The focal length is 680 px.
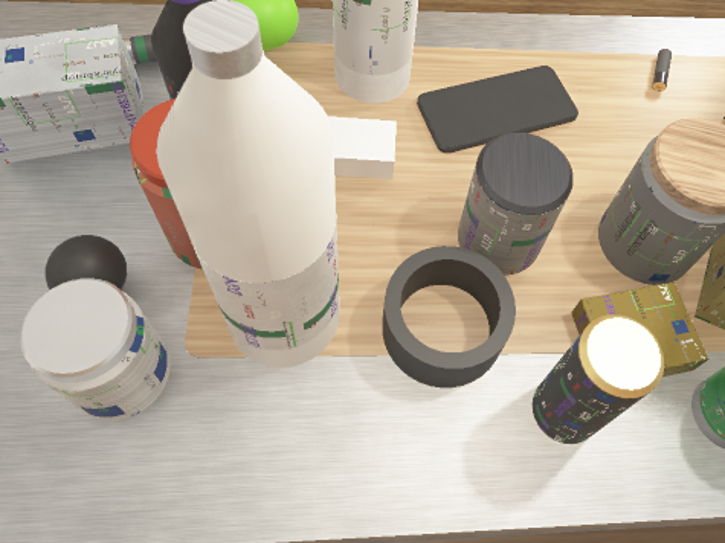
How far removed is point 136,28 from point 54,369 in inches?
15.93

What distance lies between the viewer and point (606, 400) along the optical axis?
0.408 m

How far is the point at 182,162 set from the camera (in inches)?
12.65

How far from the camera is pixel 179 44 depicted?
48.6cm

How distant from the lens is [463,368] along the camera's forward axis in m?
0.488

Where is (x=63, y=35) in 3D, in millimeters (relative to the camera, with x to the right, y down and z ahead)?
(-251, -200, 577)

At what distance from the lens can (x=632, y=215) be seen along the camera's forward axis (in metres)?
0.514

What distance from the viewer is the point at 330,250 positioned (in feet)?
1.380

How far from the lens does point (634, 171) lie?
1.666ft

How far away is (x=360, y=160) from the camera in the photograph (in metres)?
0.592

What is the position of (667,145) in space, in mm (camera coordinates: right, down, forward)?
(225, -92, 474)

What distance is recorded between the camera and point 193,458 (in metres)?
0.509

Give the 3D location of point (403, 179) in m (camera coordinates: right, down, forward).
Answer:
(0.038, -0.085, 0.615)
